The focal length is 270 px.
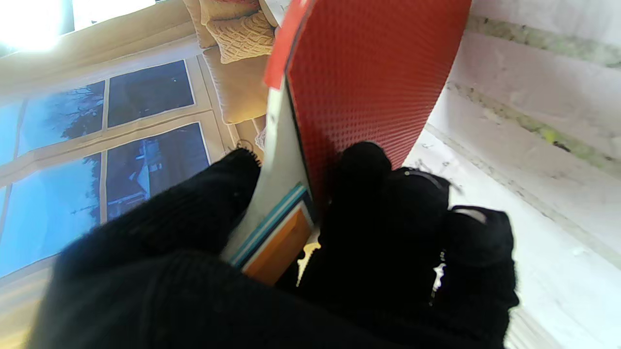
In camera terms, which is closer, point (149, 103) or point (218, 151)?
point (218, 151)

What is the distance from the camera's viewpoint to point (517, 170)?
0.556 feet

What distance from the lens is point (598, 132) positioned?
120 mm

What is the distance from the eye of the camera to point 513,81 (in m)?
0.15

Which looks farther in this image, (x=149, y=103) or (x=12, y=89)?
(x=12, y=89)

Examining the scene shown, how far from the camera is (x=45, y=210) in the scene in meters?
0.52

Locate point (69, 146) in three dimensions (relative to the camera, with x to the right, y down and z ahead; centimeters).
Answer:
(-55.4, -7.2, 60.5)

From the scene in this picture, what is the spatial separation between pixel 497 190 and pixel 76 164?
753 mm

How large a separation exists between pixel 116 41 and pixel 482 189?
3.512 feet

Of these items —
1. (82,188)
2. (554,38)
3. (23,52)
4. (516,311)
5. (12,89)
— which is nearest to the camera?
(554,38)

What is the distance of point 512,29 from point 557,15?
2.3 centimetres

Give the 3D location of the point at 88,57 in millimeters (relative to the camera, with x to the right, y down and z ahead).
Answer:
(-675, -367, 800)

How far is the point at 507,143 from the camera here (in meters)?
0.17

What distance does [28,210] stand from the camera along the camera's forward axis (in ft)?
1.70

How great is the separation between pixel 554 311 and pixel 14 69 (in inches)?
51.28

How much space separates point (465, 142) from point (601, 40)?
0.338ft

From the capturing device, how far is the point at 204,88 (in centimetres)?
69.7

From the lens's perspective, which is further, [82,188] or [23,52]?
[23,52]

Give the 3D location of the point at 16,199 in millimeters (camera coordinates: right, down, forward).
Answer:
(-600, 47, 533)

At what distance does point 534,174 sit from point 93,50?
1119 millimetres

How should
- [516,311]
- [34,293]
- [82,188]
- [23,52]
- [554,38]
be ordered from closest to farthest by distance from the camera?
[554,38] → [516,311] → [34,293] → [82,188] → [23,52]

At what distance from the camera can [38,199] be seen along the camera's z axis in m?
0.53

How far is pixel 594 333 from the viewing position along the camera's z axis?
0.16m
